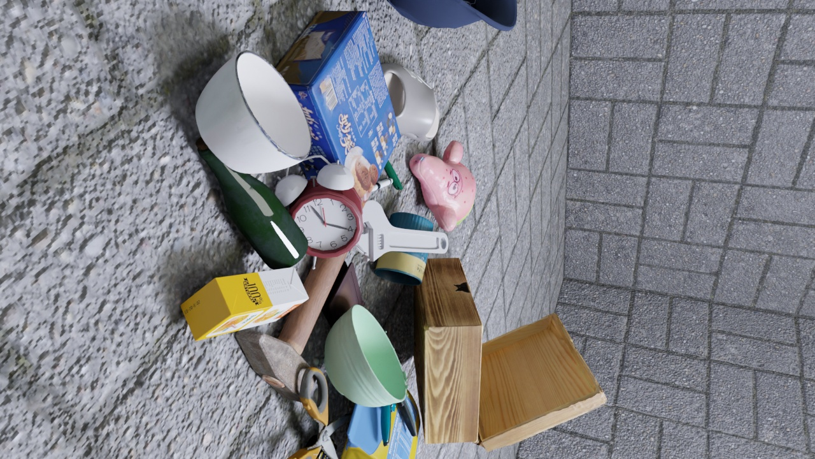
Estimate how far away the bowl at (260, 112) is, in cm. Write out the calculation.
Edges: (227, 61), (296, 164)
Actual size ~ 12.0 cm
Size in pixels = sqrt((296 - 227)**2 + (164 - 61)**2) = 124 px
Focal length ~ 580 px
Distance from the camera = focal length * actual size / size in pixels = 580 * 12.0 / 124 = 56.1 cm
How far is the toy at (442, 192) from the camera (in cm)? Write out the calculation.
Edges: (420, 153), (450, 231)
Actual size ~ 16.4 cm
Size in pixels = sqrt((450 - 420)**2 + (231 - 153)**2) = 84 px
Distance from the camera = focal length * actual size / size in pixels = 580 * 16.4 / 84 = 113.2 cm
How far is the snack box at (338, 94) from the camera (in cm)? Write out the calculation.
Edges: (314, 16), (367, 199)
Actual size ~ 24.5 cm
Size in pixels = sqrt((367 - 314)**2 + (199 - 16)**2) = 191 px
Distance from the camera = focal length * actual size / size in pixels = 580 * 24.5 / 191 = 74.4 cm
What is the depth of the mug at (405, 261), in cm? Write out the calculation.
Edges: (412, 213), (394, 283)
Actual size ~ 12.4 cm
Size in pixels = sqrt((412 - 394)**2 + (283 - 213)**2) = 72 px
Distance from the camera = focal length * actual size / size in pixels = 580 * 12.4 / 72 = 99.9 cm
